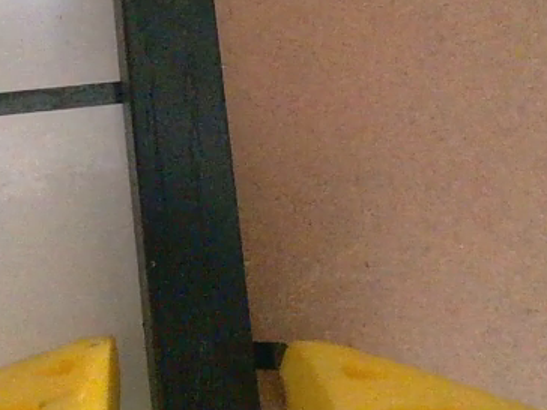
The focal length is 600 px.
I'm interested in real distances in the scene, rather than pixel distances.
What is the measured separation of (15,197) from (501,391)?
3.68 inches

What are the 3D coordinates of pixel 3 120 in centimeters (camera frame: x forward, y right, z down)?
(9.5, -4.5, -1.4)

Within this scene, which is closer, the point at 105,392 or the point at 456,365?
the point at 105,392

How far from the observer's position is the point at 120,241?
0.100 m

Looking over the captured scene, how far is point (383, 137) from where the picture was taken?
11.5 cm

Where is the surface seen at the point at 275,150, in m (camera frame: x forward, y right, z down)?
(0.108, 0.000, -0.010)

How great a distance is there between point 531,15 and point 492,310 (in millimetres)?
60

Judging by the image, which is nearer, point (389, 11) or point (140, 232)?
point (140, 232)

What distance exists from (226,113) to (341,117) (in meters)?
0.026

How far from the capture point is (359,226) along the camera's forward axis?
0.111 meters

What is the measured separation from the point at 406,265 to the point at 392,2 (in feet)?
0.165

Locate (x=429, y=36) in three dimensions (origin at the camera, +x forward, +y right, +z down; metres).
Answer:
(0.118, 0.030, -0.033)

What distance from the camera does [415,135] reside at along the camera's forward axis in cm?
11.6

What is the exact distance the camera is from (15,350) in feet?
0.310

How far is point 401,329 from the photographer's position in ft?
0.365

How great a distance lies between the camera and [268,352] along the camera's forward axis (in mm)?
102

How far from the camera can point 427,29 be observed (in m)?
0.118

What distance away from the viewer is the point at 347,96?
0.113 m

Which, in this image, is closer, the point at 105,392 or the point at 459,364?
the point at 105,392

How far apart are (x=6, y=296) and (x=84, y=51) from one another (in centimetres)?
4.4
